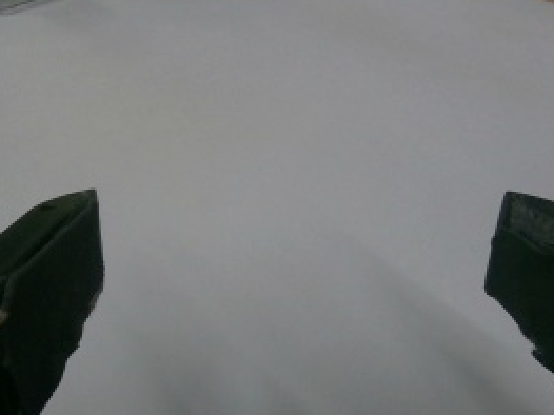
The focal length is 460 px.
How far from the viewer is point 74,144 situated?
0.751 ft

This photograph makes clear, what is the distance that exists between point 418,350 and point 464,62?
210mm

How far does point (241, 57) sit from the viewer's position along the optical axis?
0.29 metres

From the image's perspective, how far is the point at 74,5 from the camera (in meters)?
0.35

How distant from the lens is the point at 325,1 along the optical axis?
1.185ft

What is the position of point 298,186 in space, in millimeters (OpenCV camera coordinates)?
(9, -10, 212)

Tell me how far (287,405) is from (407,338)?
48 millimetres

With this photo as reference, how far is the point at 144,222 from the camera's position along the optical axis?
19.4 centimetres

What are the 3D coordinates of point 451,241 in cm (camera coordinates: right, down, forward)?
(7.1, 1.4, 19.2)

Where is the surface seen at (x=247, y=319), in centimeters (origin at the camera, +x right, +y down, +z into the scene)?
(-1.1, 3.9, 16.4)

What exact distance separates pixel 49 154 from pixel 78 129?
0.076 feet

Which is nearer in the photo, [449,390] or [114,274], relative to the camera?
[449,390]

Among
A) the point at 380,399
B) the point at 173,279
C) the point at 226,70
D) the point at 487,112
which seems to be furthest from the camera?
the point at 226,70

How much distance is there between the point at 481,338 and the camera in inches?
6.37

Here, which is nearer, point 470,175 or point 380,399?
point 380,399

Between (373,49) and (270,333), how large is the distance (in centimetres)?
21.9

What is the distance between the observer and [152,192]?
206mm

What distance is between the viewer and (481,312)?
169 mm

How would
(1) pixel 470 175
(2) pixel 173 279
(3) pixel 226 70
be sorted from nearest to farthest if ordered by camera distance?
(2) pixel 173 279
(1) pixel 470 175
(3) pixel 226 70

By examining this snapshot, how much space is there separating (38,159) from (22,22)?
0.17 m

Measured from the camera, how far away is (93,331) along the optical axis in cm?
15.8

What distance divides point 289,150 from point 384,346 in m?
0.11
